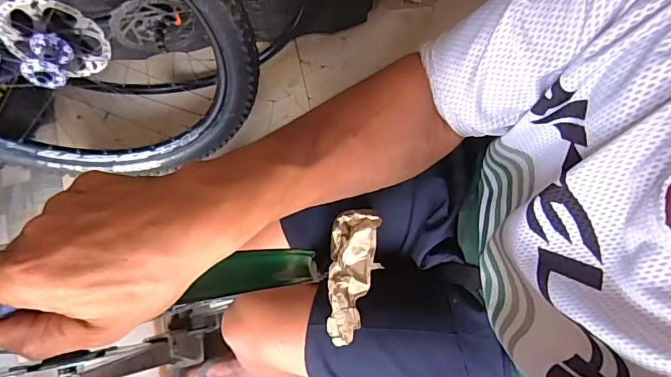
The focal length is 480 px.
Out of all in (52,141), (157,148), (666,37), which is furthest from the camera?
(52,141)

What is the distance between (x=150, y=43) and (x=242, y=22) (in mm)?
252

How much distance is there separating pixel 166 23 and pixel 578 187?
78.7 cm

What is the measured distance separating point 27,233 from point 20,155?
92.1cm

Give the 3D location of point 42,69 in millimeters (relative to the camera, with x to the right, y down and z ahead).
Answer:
(-482, -196, 786)

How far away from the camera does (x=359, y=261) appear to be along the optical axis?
21.46 inches

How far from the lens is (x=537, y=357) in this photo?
333 mm

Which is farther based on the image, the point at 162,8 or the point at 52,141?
the point at 52,141

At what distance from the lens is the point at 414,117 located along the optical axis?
1.160 ft

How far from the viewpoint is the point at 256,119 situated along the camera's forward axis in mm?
1163

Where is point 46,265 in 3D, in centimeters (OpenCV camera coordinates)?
(-14.1, 3.8, 23.4)

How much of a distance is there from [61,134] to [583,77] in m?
1.201

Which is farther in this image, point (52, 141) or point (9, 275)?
point (52, 141)

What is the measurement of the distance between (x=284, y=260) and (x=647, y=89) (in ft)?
1.026

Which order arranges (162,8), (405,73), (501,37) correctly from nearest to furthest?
(501,37)
(405,73)
(162,8)

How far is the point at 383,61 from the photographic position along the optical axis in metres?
1.233

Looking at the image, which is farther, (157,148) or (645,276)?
(157,148)

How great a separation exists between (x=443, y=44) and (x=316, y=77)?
0.853 metres

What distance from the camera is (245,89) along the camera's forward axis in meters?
0.866

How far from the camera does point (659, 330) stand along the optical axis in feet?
0.752

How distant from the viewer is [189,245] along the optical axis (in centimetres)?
25.7

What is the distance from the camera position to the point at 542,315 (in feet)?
1.170

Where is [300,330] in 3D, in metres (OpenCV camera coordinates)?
(-0.040, 0.163, 0.548)
